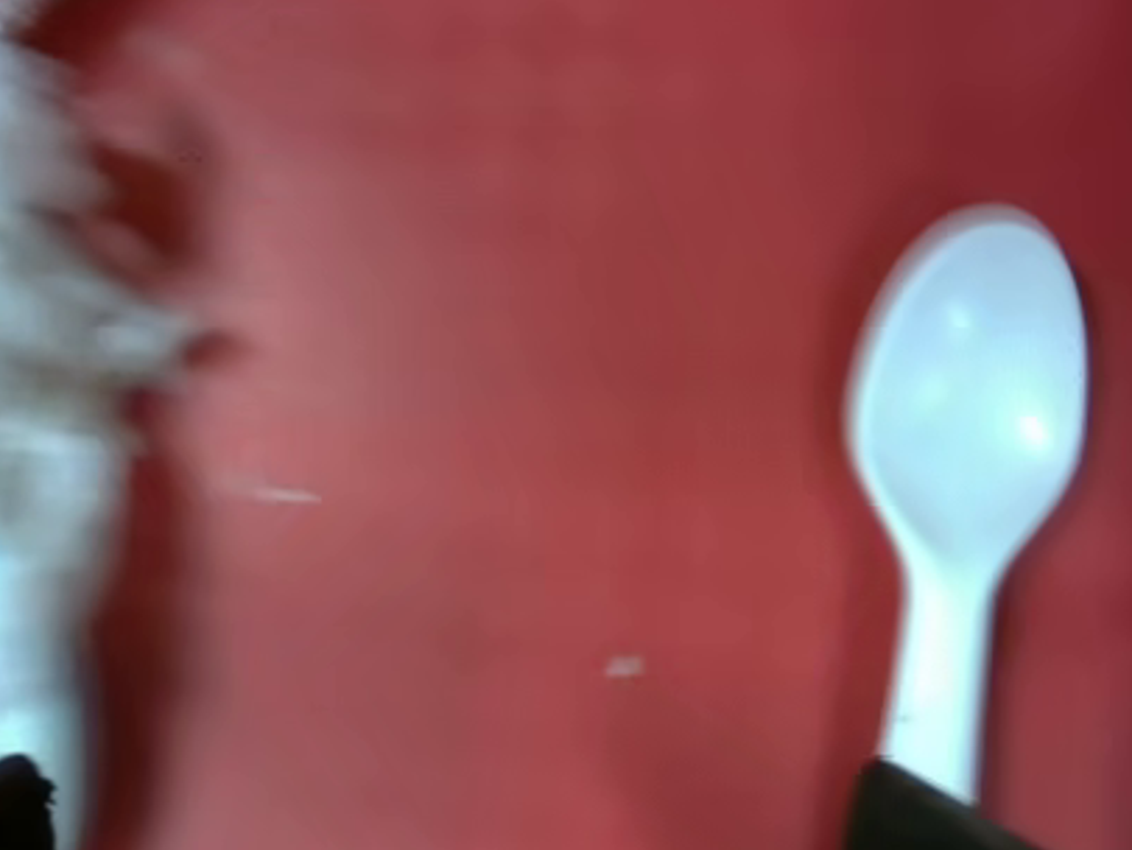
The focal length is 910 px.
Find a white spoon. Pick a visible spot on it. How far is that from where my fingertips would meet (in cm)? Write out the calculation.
Where the fingertips would meet: pixel (444, 802), depth ≈ 9.5 cm
White spoon: pixel (968, 390), depth ≈ 13.8 cm
Forward = object depth − fingertip depth = 13.8 − 9.5 = 4.3 cm
Right of the fingertips ≈ 8.0 cm
Down from the fingertips ≈ -4.7 cm
Straight-line distance = √(forward² + right² + down²) = √(4.3² + 8.0² + (-4.7)²) = 10.2 cm
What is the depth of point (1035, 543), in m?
0.147
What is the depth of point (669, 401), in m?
0.162
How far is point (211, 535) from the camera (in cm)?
18.7
